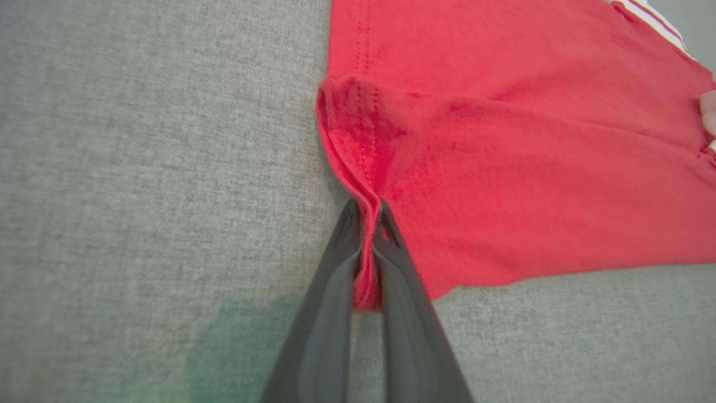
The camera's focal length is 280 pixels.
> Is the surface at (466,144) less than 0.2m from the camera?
yes
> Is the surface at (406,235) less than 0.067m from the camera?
no
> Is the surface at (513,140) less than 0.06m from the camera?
no
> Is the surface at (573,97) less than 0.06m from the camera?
no
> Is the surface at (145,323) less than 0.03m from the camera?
no
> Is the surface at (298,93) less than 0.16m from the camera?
yes
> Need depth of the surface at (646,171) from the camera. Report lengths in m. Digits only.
0.145
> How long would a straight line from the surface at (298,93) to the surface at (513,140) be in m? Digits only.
0.099
